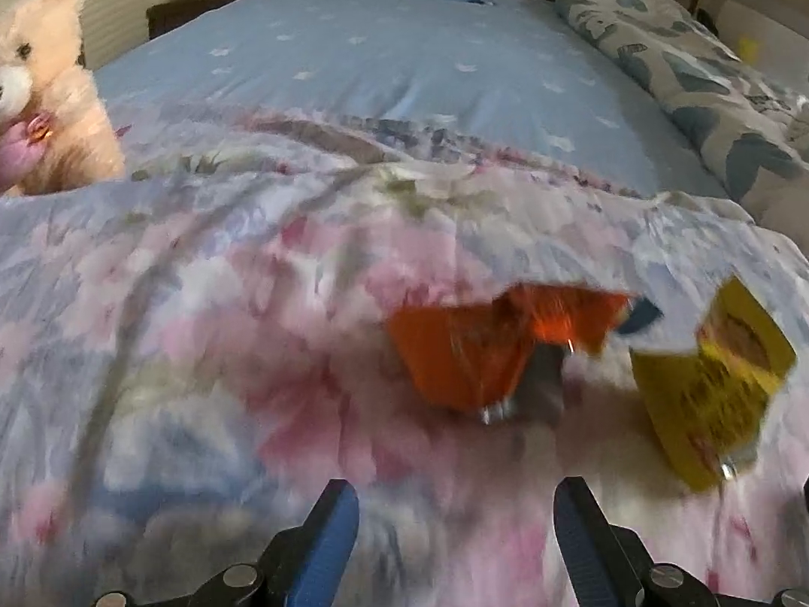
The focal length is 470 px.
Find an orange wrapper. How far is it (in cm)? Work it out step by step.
Pixel: (482, 358)
Edge pixels: (405, 369), (615, 330)
Size in pixels = √((615 − 405)² + (369 − 330)²) = 214 px
Real size ≈ 7.0 cm
Distance from the camera = focal length × real size ÷ size in pixels = 470 × 7.0 ÷ 214 = 15.4 cm
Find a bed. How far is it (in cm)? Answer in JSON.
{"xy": [399, 57], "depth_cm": 65.1}
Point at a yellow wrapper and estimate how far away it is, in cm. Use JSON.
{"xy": [715, 396], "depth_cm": 14.0}
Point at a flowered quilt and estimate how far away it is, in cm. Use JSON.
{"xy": [174, 343], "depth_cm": 16.1}
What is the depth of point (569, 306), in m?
0.139
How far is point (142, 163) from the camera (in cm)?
31.1
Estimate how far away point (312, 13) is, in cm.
84.8
